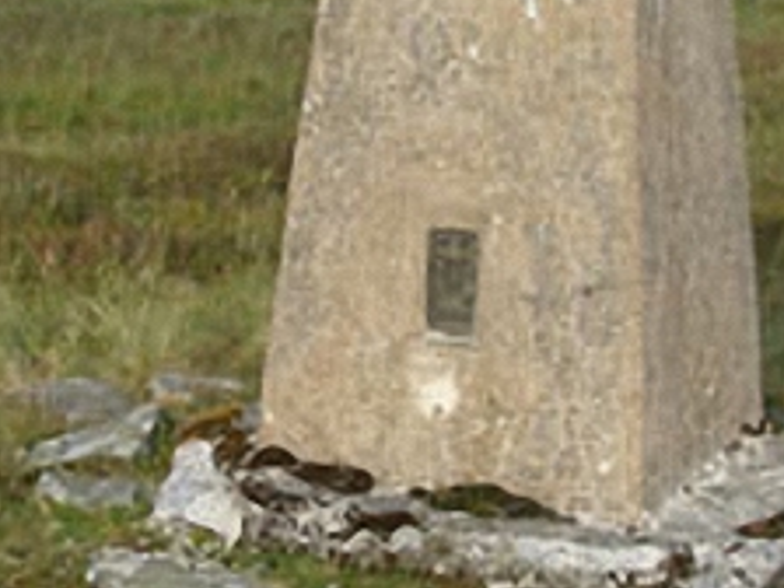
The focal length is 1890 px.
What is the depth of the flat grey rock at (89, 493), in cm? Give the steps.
Opposite edges: (33, 485), (146, 498)
Physical size ~ 31.2 cm
Size in pixels = sqrt((146 - 33)**2 + (498 - 485)**2) = 114 px
Depth = focal length * physical size / size in pixels = 1890 * 31.2 / 114 = 517.3 cm
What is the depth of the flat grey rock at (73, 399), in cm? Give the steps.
Opposite edges: (28, 404), (134, 396)
Physical size ~ 34.4 cm
Size in pixels = sqrt((134 - 28)**2 + (404 - 396)**2) = 106 px
Depth = focal length * physical size / size in pixels = 1890 * 34.4 / 106 = 613.4 cm
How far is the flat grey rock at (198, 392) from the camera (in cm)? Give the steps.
Opposite edges: (147, 389), (248, 390)
Physical size ~ 32.8 cm
Size in pixels = sqrt((248 - 147)**2 + (390 - 389)**2) = 101 px
Depth = focal length * physical size / size in pixels = 1890 * 32.8 / 101 = 613.8 cm
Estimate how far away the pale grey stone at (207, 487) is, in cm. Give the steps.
Opposite edges: (205, 439), (205, 537)
Physical size ~ 25.4 cm
Size in pixels = 537 - 439 = 98 px
Depth = focal length * physical size / size in pixels = 1890 * 25.4 / 98 = 489.9 cm
